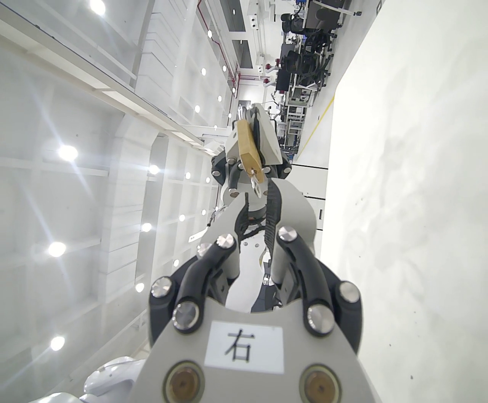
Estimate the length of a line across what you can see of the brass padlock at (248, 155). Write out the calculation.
True size ≈ 5.2 cm
Endpoints: (238, 120), (257, 182)
Size in pixels = sqrt((257 - 238)^2 + (182 - 120)^2) = 65 px
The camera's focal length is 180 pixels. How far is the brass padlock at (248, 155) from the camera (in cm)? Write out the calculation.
Depth = focal length * true size / size in pixels = 180 * 5.2 / 65 = 14.4 cm
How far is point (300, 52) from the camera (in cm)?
366.3
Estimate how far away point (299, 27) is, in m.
3.288
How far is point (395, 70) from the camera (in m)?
0.243
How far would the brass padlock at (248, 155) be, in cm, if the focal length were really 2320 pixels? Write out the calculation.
Depth = focal length * true size / size in pixels = 2320 * 5.2 / 65 = 185.6 cm
